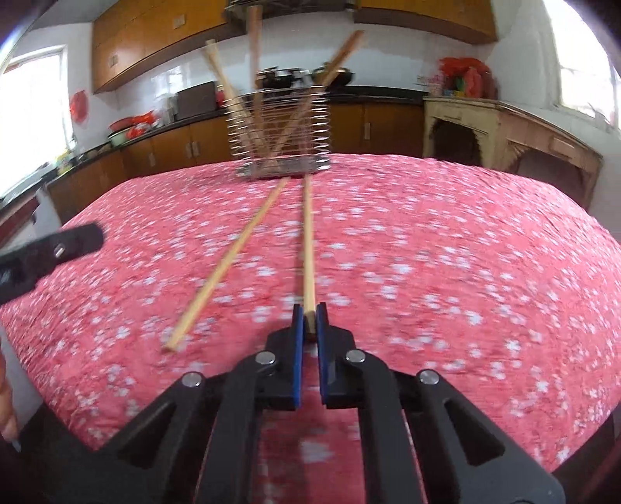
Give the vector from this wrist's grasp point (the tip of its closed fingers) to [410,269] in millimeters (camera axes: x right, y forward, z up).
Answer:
(69, 26, 25)

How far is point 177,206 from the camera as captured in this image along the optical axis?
279mm

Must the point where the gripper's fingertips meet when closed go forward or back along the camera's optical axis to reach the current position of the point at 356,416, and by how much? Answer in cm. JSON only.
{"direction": "back", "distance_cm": 4.6}

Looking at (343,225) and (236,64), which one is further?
(236,64)

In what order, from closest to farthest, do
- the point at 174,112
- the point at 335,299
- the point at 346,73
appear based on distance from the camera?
the point at 335,299 < the point at 346,73 < the point at 174,112

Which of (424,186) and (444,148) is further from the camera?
(444,148)

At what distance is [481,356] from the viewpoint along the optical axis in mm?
95

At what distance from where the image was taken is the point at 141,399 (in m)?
0.083

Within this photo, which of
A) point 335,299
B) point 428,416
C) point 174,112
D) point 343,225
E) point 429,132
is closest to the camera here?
point 428,416

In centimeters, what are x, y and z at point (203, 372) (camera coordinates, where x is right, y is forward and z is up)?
(-5.4, 10.2, -6.1)

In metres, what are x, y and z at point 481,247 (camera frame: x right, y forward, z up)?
(0.149, 0.169, 0.005)

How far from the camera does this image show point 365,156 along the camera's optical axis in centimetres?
40.7

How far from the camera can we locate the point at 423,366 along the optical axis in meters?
0.098

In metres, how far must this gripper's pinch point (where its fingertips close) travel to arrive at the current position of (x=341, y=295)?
0.024

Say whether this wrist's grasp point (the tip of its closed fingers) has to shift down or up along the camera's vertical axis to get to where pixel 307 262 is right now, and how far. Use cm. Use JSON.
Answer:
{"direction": "up", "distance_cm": 3.0}

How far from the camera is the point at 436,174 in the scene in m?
0.327

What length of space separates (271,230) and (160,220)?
0.514 feet

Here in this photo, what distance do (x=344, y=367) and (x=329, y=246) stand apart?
11.7 cm

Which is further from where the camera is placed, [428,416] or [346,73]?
[346,73]

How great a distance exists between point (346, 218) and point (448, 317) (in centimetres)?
12.9

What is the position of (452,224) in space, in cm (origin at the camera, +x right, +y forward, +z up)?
(13.9, 20.1, 2.7)

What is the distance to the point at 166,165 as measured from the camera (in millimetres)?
1441

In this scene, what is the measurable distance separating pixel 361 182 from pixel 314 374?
0.254 metres

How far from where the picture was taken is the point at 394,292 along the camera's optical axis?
14.0cm

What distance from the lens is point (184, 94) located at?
1.523 m

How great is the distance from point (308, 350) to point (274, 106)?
295mm

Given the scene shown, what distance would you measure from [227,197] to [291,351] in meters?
0.248
